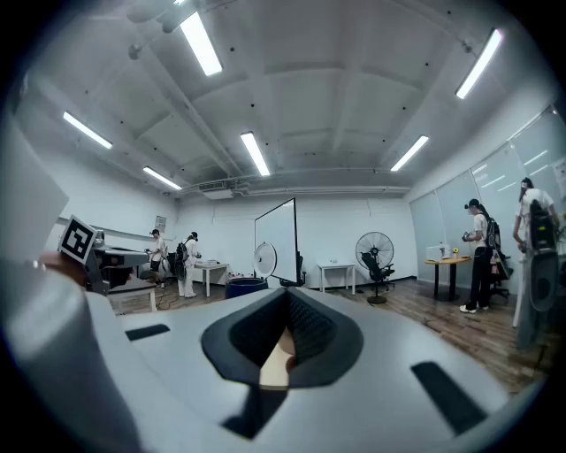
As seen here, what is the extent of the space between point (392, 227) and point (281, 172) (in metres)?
3.579

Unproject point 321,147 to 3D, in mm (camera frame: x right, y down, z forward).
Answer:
(899, -2025, 3210)

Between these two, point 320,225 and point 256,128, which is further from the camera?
point 320,225

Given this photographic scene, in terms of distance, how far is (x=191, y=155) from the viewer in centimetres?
278.6

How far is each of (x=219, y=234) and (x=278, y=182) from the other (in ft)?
8.049

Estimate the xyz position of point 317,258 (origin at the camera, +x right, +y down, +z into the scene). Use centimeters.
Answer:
(82.9, 97.0, 352.9)

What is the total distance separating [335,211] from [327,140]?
1.973 m

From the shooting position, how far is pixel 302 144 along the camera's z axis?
10.260 ft

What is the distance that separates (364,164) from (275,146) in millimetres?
2848

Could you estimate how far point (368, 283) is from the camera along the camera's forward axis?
3.240 m

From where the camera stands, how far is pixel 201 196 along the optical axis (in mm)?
4374

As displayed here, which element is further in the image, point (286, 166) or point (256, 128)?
point (286, 166)

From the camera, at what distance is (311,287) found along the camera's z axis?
3375 millimetres

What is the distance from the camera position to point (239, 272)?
3.644 m

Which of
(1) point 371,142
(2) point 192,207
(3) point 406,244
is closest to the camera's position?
(1) point 371,142

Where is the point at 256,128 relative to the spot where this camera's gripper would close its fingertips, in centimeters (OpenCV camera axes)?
(-67.7, -210.4, 238.5)

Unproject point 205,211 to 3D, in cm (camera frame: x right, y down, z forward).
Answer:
(-287.1, -43.3, 422.5)

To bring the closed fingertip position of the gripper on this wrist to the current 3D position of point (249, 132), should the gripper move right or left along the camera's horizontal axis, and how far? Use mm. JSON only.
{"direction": "left", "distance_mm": 560}

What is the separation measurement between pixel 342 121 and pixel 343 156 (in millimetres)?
1332

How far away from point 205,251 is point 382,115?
6.009 meters

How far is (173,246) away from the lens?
4.098 m

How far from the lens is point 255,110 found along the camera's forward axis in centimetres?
205.9

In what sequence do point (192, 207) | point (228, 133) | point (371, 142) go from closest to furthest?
1. point (228, 133)
2. point (371, 142)
3. point (192, 207)

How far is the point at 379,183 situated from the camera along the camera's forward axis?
3546mm

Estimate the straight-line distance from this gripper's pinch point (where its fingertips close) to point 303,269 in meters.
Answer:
3.628

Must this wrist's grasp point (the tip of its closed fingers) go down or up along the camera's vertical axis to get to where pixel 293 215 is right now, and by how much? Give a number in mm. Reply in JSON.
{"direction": "up", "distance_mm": 136}
